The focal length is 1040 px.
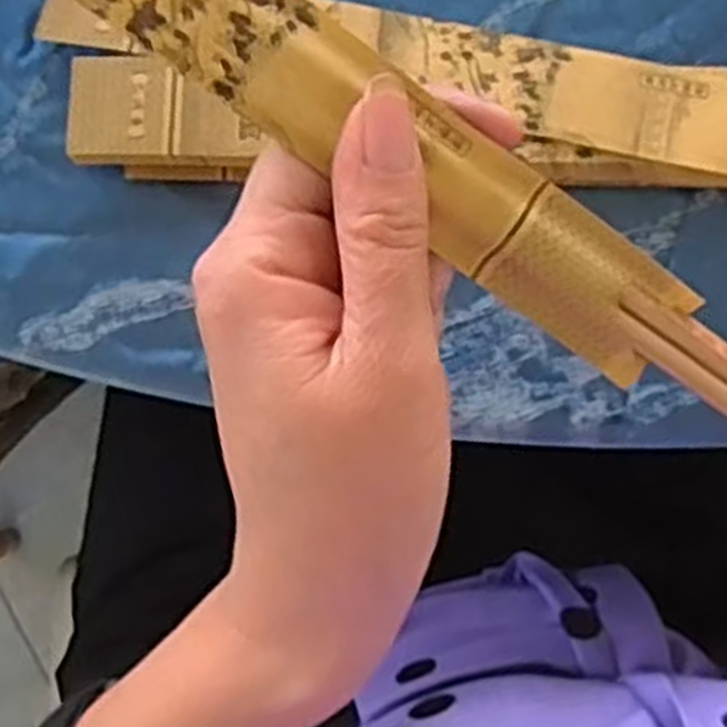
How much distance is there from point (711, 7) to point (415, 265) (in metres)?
0.178

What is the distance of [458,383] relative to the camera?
0.315 metres

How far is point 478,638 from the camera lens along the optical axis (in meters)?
0.429

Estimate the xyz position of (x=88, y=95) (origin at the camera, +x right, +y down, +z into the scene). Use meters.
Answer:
(-0.081, -0.079, 0.299)

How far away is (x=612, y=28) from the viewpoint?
32.4 centimetres

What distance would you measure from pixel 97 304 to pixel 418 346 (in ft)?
0.448

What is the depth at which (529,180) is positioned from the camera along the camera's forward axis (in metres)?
0.226

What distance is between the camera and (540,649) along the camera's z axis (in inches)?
16.34

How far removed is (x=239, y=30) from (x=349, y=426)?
8.6cm

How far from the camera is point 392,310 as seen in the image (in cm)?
21.4

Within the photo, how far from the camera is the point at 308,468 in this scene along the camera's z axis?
0.708ft

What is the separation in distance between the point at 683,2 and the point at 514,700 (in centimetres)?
23.2

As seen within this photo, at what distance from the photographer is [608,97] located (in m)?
0.304

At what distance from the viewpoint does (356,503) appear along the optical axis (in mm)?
216

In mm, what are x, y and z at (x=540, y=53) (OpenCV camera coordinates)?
(53, -93, 304)

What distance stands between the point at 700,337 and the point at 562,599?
223 mm

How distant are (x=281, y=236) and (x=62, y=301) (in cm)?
12.1

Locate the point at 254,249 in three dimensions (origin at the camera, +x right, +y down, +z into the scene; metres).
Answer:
(-0.023, -0.024, 0.217)
